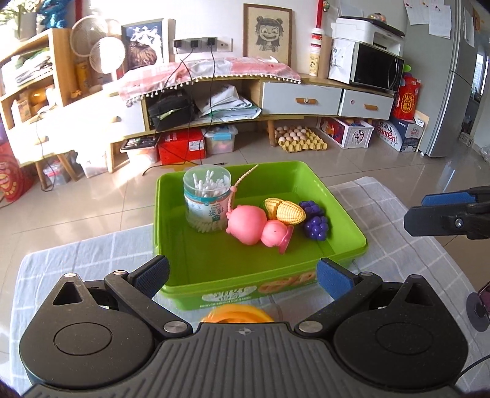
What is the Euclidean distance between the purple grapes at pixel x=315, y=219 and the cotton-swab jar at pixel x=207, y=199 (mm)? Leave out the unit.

155

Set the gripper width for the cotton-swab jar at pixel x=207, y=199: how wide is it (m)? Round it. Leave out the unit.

0.06

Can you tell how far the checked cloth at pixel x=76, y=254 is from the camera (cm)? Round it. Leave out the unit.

29

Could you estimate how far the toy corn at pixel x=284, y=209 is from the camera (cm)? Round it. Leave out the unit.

32

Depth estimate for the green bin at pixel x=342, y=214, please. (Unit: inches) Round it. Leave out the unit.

12

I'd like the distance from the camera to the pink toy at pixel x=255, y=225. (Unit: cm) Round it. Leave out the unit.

30

